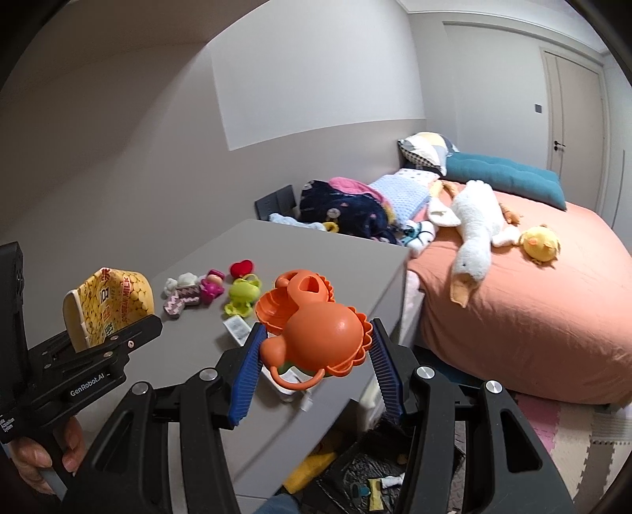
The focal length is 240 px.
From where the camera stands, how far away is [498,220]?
2.870 feet

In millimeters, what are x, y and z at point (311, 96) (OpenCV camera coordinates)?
(-24, -685, 805)

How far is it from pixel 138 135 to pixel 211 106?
0.222 metres

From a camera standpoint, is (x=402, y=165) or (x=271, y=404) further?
(x=402, y=165)

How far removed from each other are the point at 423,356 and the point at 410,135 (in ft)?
6.164

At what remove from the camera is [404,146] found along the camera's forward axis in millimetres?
1611

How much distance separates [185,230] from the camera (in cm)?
56.6

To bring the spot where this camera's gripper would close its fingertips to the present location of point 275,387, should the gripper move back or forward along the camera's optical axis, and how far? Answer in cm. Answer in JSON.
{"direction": "forward", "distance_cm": 11.0}

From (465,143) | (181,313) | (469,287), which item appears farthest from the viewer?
(465,143)

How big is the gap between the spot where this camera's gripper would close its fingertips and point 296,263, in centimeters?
34.9

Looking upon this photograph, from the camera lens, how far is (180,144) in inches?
18.98

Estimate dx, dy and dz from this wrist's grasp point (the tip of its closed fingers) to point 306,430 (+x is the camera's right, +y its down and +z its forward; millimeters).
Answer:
(-16, 182, 140)

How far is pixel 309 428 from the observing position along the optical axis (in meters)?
0.273

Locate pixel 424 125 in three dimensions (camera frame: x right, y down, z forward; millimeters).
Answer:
(1209, -1600, 2231)

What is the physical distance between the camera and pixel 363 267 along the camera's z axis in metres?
0.429

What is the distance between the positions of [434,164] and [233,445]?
193.1cm

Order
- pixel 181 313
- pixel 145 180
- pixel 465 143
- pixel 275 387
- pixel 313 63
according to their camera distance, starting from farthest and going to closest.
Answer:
pixel 465 143, pixel 313 63, pixel 145 180, pixel 181 313, pixel 275 387

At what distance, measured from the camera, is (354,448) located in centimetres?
59.2

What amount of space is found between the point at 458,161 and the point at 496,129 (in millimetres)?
1165

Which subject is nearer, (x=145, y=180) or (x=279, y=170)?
(x=145, y=180)

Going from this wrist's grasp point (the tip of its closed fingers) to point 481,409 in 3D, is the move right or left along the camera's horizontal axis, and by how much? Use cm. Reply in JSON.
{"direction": "right", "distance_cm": 5.2}

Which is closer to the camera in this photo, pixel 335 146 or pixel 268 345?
pixel 268 345

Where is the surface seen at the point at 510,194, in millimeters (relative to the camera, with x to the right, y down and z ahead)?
(1424, -532, 1316)

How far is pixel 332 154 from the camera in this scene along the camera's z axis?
1.001 meters

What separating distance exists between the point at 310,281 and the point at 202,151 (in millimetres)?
597

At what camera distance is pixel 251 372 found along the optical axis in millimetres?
89

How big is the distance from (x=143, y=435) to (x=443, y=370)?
1.165m
